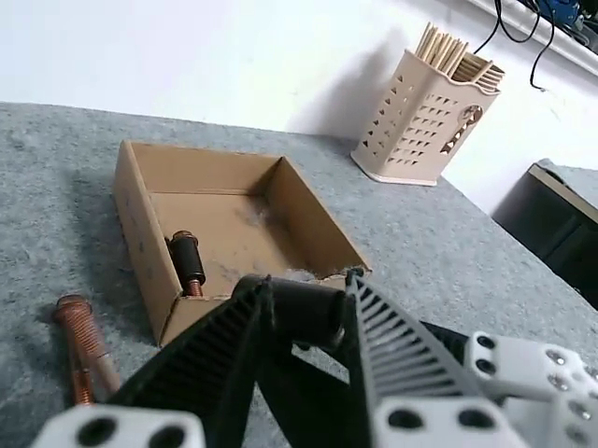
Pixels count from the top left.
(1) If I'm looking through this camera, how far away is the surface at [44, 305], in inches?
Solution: ~9.9 inches.
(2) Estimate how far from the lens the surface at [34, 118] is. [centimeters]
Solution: ~39.9 centimeters.
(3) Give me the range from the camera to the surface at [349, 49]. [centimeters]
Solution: ~58.7 centimeters.
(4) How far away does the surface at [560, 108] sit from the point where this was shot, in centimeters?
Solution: ~103.1 centimeters.
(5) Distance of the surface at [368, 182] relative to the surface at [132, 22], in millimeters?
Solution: ~349 millimeters.
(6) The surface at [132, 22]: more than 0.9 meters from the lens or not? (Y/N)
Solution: N.
